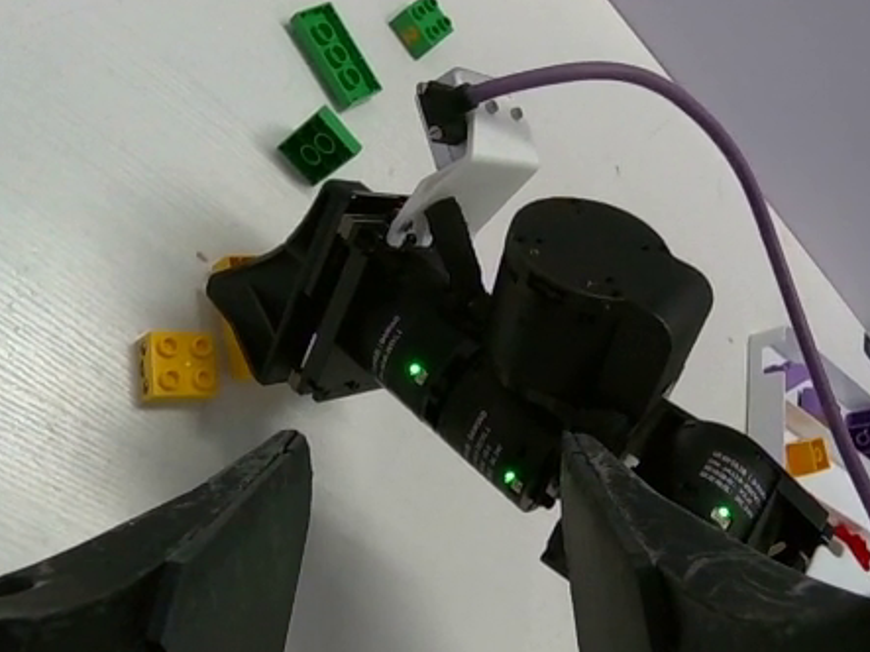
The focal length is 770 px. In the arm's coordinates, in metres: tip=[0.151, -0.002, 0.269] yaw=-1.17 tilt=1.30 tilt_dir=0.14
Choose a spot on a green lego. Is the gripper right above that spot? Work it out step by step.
Green lego: at (321, 32)
Where the gripper would land: (43, 535)
Error right in the picture ≈ 0.105 m
Error up in the picture ≈ 0.317 m
Picture right, in the arm's axes = (cos(yaw), sin(yaw)) = (cos(-1.17), sin(-1.17)) = (0.390, -0.921)
Picture up, in the arm's axes = (-sin(yaw), cos(yaw)) = (0.921, 0.390)
Move = error right * picture right + error up * picture up = 0.105 * (0.390, -0.921) + 0.317 * (0.921, 0.390) = (0.333, 0.027) m
New position = tip + move = (0.151, -0.002) + (0.333, 0.027) = (0.484, 0.025) m
Length of the move = sqrt(0.333^2 + 0.027^2) = 0.334 m
Lined up (within 0.02 m)? 0.334 >= 0.02, so no
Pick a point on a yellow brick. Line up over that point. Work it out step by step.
Yellow brick: at (175, 360)
Where the gripper would land: (43, 535)
Error right in the picture ≈ 0.040 m
Error up in the picture ≈ 0.084 m
Picture right, in the arm's axes = (cos(yaw), sin(yaw)) = (cos(-1.17), sin(-1.17)) = (0.390, -0.921)
Picture up, in the arm's axes = (-sin(yaw), cos(yaw)) = (0.921, 0.390)
Move = error right * picture right + error up * picture up = 0.040 * (0.390, -0.921) + 0.084 * (0.921, 0.390) = (0.093, -0.004) m
New position = tip + move = (0.151, -0.002) + (0.093, -0.004) = (0.244, -0.006) m
Length of the move = sqrt(0.093^2 + (-0.004)^2) = 0.093 m
Lined up already (within 0.02 m)? 0.093 >= 0.02, so no
